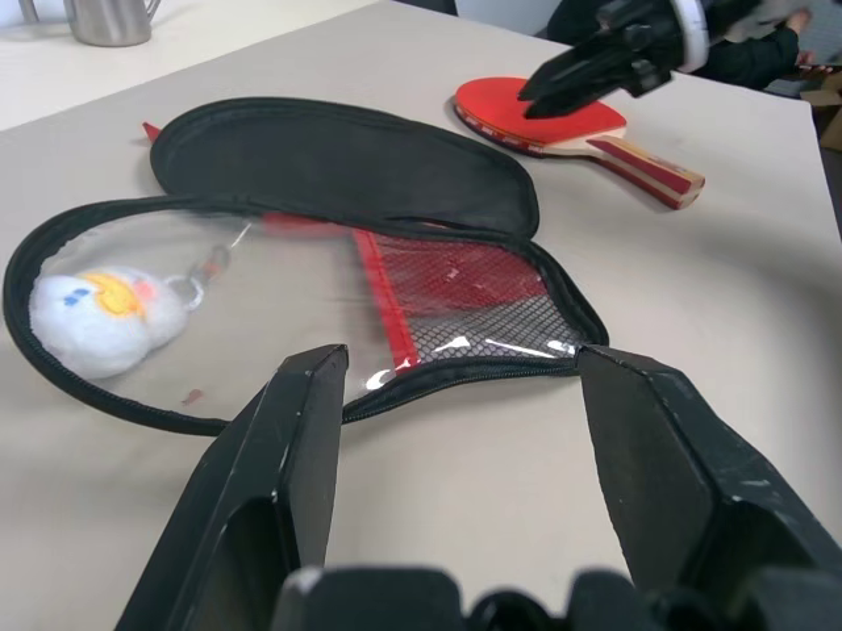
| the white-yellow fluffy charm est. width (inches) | 1.7 |
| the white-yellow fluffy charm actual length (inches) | 2.5 |
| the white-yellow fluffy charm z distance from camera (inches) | 8.1 |
